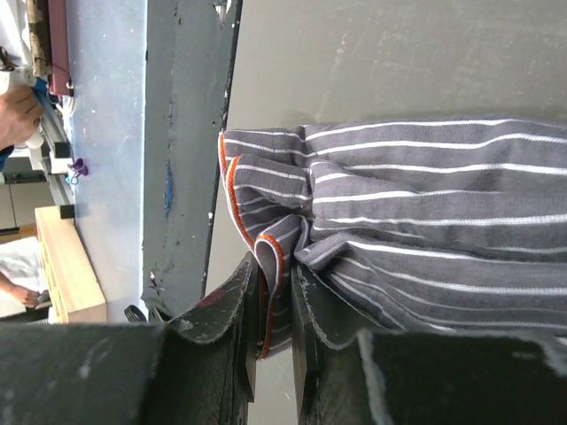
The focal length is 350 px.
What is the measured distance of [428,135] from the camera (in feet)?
0.317

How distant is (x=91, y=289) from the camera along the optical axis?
21.78 inches

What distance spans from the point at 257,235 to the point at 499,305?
83 millimetres

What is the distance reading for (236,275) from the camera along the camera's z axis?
11.7 cm

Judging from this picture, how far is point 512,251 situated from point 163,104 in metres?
0.233

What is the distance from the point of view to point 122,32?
0.298m

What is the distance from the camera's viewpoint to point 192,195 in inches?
9.33

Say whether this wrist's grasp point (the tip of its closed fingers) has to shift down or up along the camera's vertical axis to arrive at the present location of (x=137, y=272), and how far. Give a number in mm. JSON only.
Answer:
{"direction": "down", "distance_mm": 39}

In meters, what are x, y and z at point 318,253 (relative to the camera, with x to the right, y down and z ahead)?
(0.012, 0.013, 0.120)

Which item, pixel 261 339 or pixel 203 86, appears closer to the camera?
pixel 261 339

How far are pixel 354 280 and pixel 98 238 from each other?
19.45 inches

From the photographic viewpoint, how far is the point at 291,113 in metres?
0.151

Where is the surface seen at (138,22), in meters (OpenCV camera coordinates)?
(-0.112, -0.149, 0.266)

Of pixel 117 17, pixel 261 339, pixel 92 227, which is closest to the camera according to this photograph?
pixel 261 339

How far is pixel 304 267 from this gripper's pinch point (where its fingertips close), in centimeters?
2.8

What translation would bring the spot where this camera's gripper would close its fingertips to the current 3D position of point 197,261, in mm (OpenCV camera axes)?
(-58, 13, 100)

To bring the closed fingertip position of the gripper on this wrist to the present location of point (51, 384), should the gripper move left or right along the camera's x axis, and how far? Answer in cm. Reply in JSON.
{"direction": "left", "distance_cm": 1.7}

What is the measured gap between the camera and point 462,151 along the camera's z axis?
0.091m

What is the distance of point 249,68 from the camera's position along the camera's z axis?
171 mm

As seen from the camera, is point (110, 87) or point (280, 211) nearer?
point (280, 211)

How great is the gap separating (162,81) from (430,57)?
19.7 centimetres

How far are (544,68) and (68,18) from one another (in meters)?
0.575

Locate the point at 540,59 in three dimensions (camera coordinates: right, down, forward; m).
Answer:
(0.059, -0.036, 0.079)

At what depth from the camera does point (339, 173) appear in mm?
115

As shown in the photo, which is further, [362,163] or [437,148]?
[362,163]

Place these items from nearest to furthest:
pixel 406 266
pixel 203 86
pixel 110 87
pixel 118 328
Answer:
pixel 118 328, pixel 406 266, pixel 203 86, pixel 110 87
